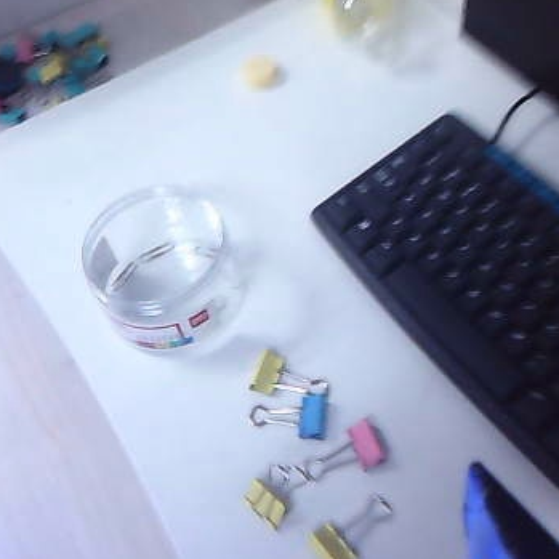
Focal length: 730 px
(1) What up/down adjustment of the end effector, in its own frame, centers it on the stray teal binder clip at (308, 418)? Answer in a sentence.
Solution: The up/down move of the end effector in its own frame that lines it up with the stray teal binder clip at (308, 418) is 27.7 centimetres down.
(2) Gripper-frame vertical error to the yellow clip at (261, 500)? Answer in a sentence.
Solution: The up/down move of the end effector in its own frame that lines it up with the yellow clip at (261, 500) is 29.9 centimetres down.
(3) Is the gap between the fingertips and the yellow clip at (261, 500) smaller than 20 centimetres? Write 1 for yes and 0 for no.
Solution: 0
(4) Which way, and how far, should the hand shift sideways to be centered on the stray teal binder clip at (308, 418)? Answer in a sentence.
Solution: For the fingers to line up with the stray teal binder clip at (308, 418), the hand should shift 2.5 centimetres to the right.
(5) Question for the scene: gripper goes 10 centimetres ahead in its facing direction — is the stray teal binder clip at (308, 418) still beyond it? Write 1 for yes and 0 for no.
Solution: 1
